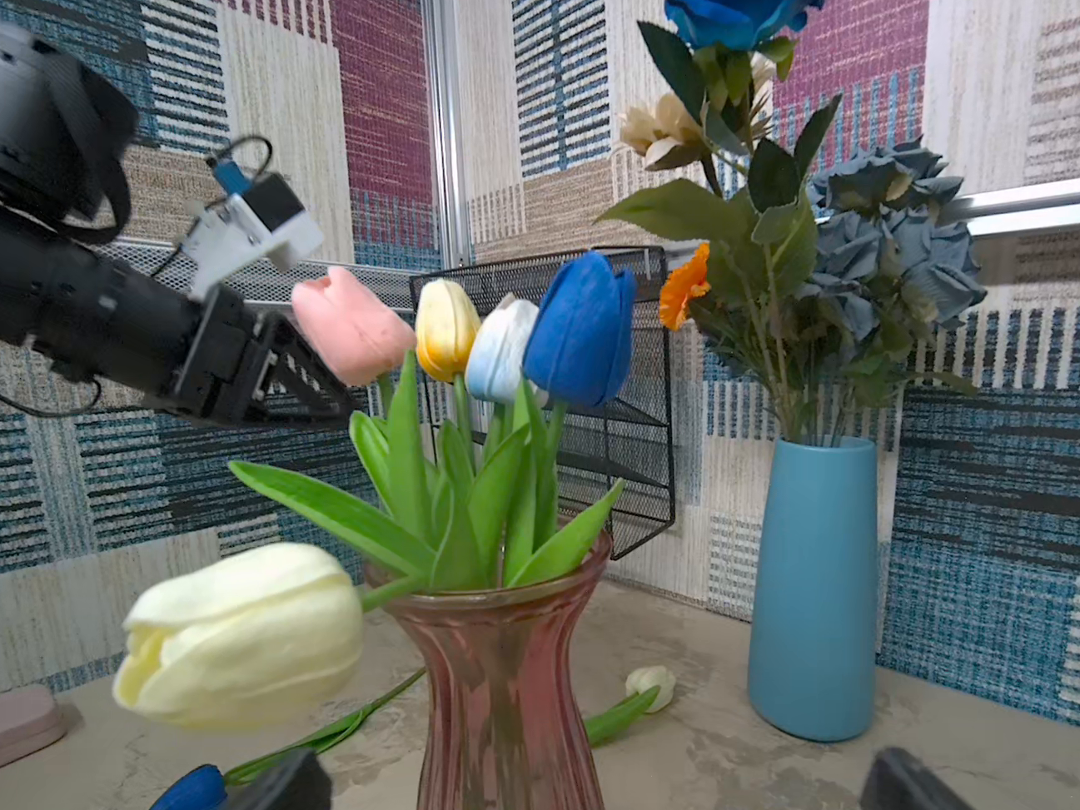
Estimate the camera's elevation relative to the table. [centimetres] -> 29.4 cm
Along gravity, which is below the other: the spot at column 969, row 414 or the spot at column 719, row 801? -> The spot at column 719, row 801
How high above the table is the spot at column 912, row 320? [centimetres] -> 30.1 cm
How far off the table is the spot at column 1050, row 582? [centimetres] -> 9.3 cm
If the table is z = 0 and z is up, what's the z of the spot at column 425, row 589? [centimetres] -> 21.7 cm
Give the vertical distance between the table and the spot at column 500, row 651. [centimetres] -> 19.5 cm
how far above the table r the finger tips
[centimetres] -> 22.6 cm
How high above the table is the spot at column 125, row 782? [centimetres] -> 0.0 cm
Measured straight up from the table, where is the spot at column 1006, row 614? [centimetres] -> 5.9 cm
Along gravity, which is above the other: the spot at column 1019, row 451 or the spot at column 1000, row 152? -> The spot at column 1000, row 152
